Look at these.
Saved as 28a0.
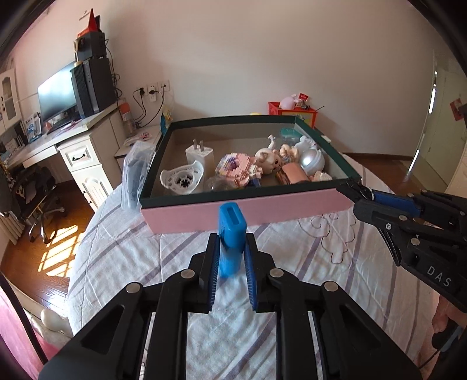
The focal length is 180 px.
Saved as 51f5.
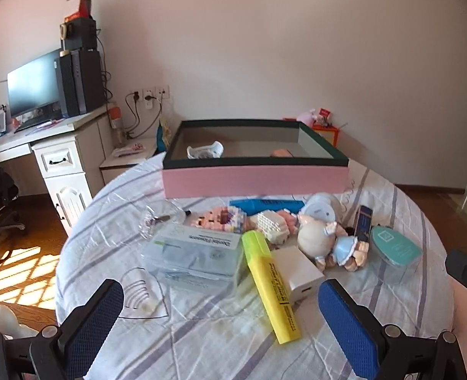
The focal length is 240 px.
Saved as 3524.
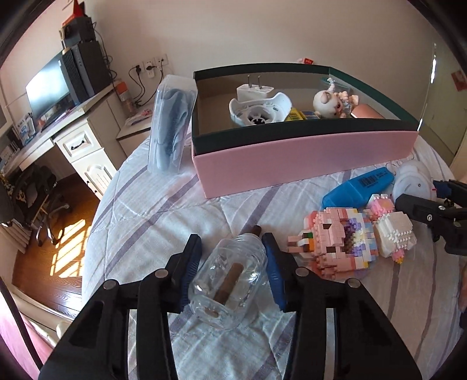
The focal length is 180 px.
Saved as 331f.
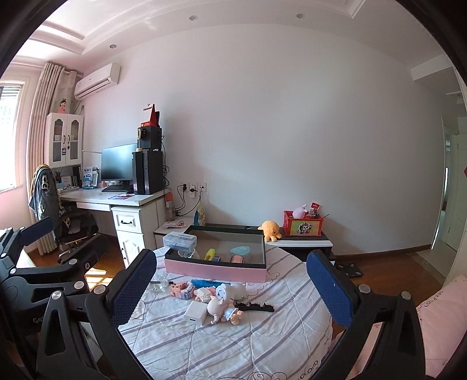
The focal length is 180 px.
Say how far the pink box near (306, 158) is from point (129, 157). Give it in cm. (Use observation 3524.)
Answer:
Approx. 20.4 cm
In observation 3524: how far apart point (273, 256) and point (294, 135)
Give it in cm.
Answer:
Approx. 8.1 cm
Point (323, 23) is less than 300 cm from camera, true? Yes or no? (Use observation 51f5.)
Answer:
Yes
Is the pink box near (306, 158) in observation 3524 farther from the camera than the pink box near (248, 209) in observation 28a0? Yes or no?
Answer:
No
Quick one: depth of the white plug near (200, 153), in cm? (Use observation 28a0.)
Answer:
Approx. 24.6 cm
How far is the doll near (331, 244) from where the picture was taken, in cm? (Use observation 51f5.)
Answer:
Approx. 21.3 cm
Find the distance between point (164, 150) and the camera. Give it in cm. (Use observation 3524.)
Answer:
Approx. 15.5 cm
